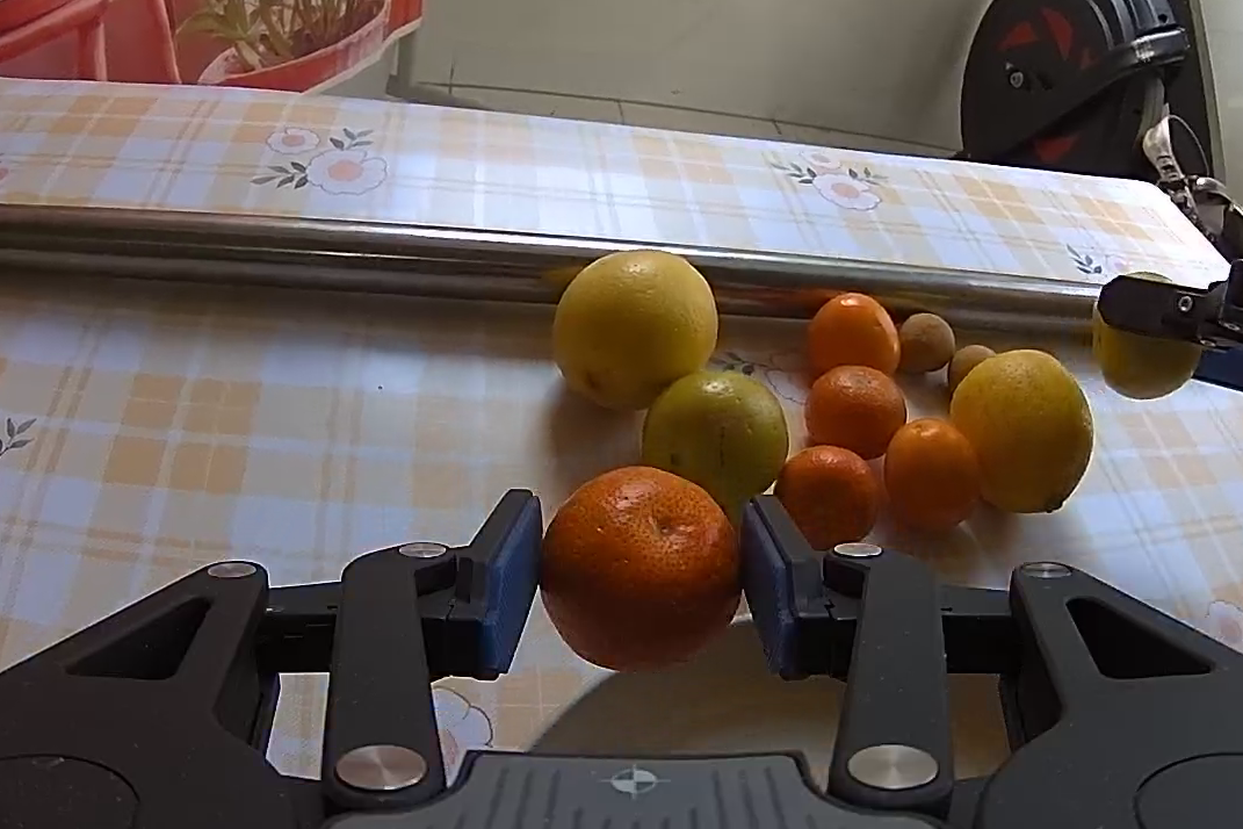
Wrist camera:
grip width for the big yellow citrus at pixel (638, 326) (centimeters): 6
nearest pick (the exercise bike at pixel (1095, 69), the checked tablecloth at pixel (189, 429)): checked tablecloth
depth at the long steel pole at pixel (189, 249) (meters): 0.30
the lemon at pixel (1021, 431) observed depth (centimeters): 29
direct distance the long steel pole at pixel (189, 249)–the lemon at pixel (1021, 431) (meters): 0.32
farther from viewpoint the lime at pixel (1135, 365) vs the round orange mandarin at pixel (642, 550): lime
